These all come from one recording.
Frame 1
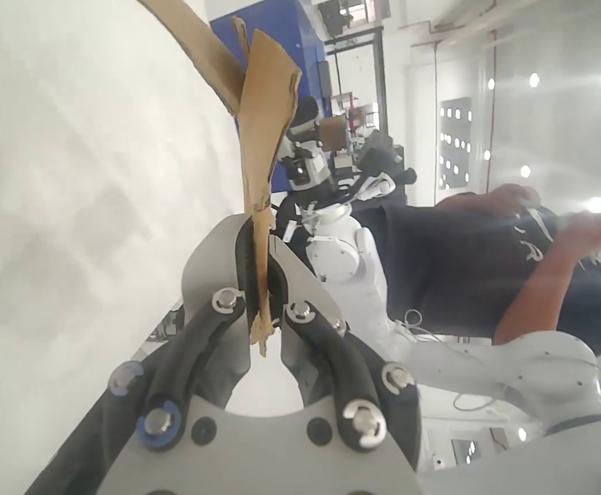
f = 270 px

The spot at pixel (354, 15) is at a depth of 5.835 m.
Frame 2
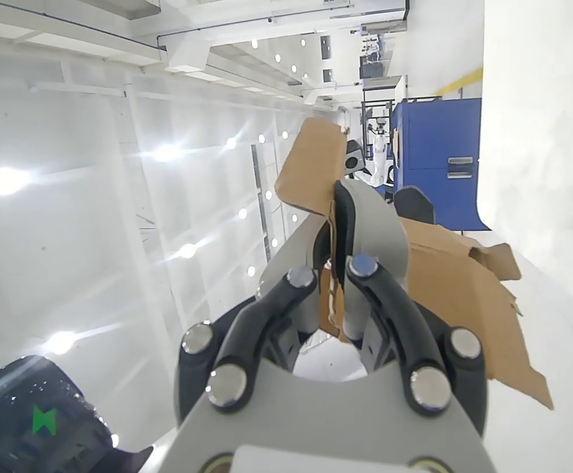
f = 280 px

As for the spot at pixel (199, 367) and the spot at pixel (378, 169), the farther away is the spot at pixel (378, 169).
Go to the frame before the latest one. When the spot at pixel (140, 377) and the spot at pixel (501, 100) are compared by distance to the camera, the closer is the spot at pixel (140, 377).
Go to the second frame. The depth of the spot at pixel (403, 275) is 0.092 m.
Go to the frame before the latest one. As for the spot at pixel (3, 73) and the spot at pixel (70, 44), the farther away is the spot at pixel (70, 44).
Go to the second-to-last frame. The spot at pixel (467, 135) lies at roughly 6.405 m from the camera.
